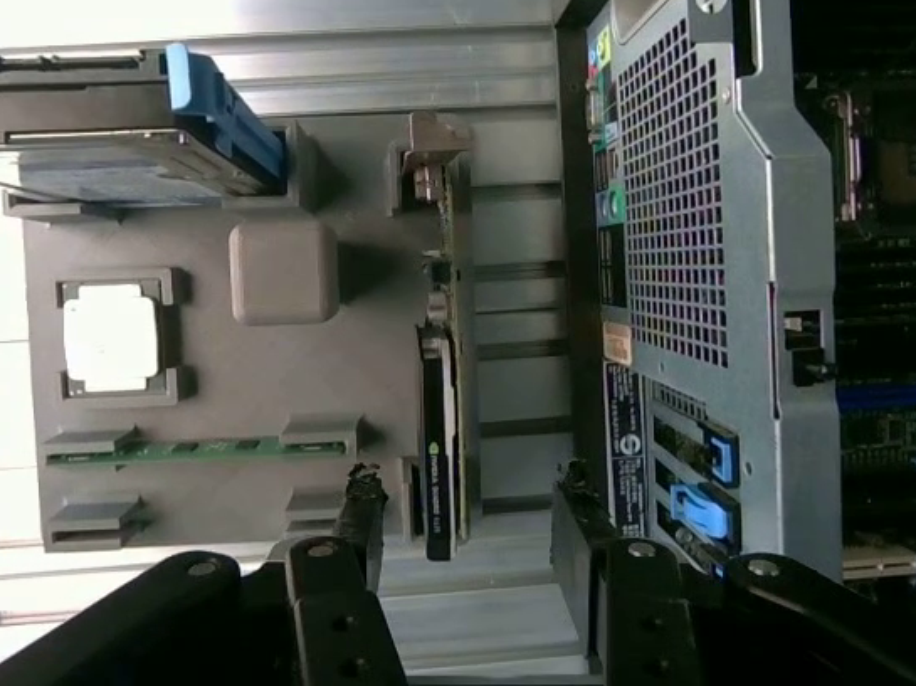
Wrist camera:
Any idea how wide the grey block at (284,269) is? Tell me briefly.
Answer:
The grey block at (284,269) is approximately 1.2 inches in width.
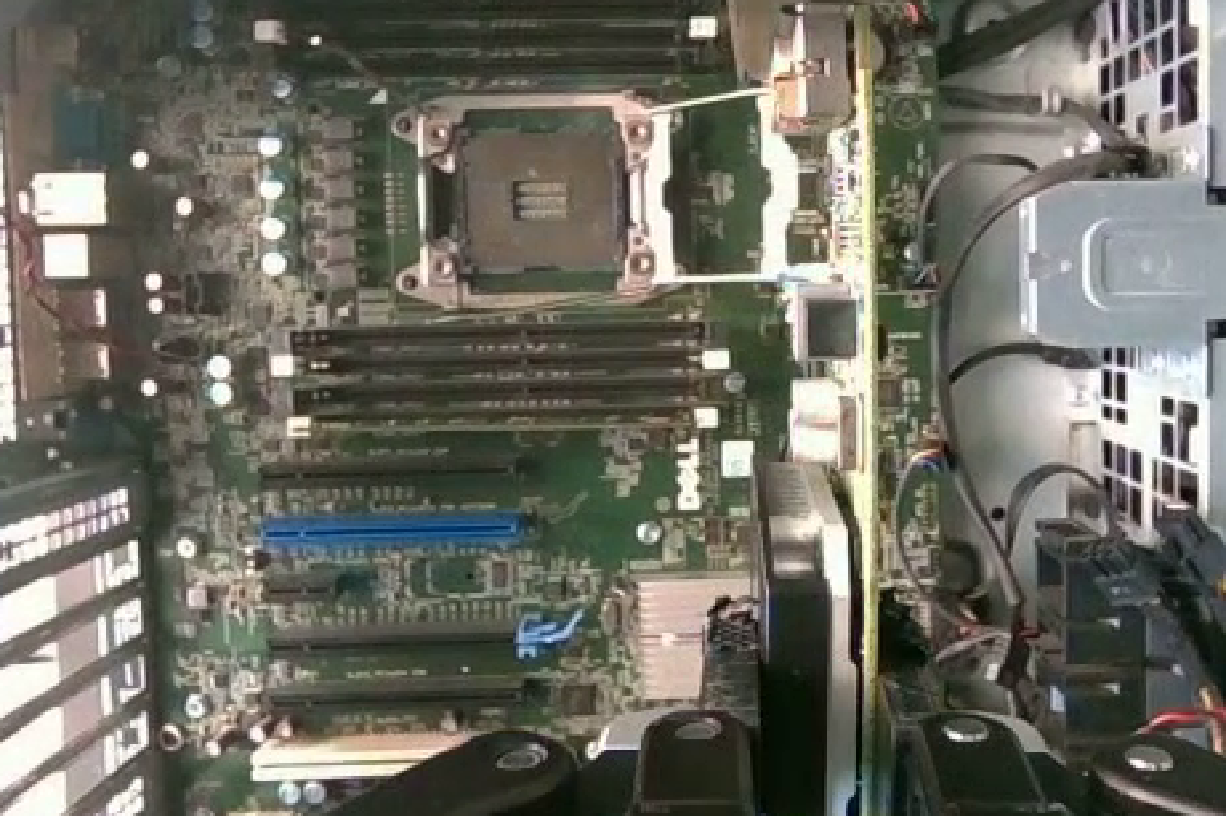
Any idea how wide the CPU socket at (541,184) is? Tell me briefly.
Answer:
The CPU socket at (541,184) is approximately 3.3 inches in width.
